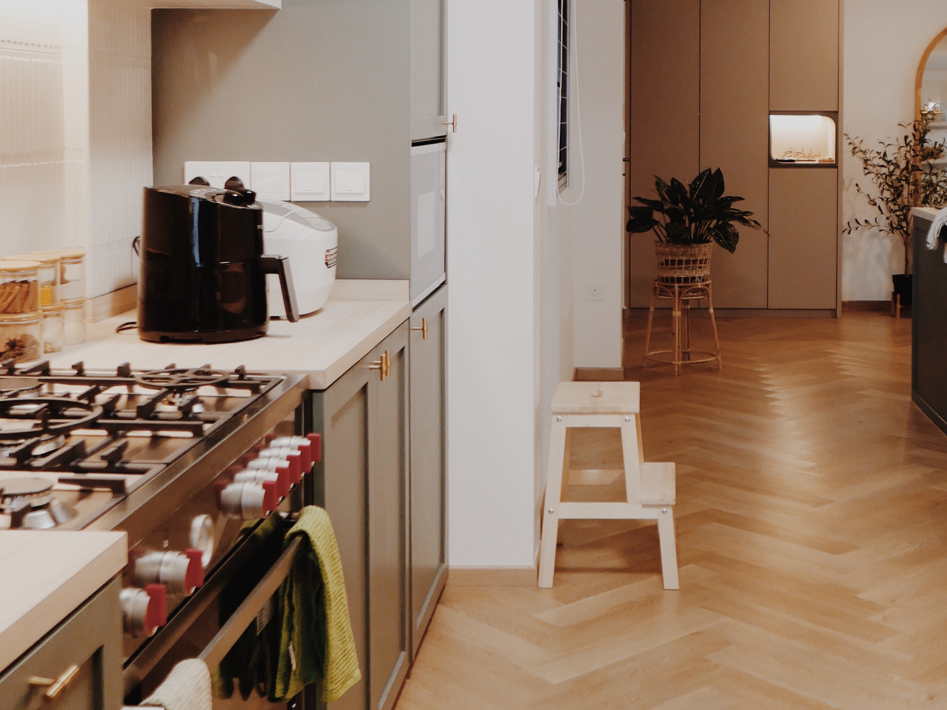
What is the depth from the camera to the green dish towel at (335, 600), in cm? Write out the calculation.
Opposite edges: (300, 510), (334, 700)
Actual size across the view ≈ 29.8 cm
Size in pixels = √((334 - 300)² + (700 - 510)²) = 193 px
Focal length ≈ 1370 px
Distance from the camera = focal length · actual size / size in pixels = 1370 · 29.8 / 193 = 211.5 cm
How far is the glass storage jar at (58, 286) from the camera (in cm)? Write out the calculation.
Opposite edges: (41, 248), (63, 342)
Actual size across the view ≈ 18.7 cm
Size in pixels = √((63 - 41)² + (342 - 248)²) = 97 px
Distance from the camera = focal length · actual size / size in pixels = 1370 · 18.7 / 97 = 264.1 cm
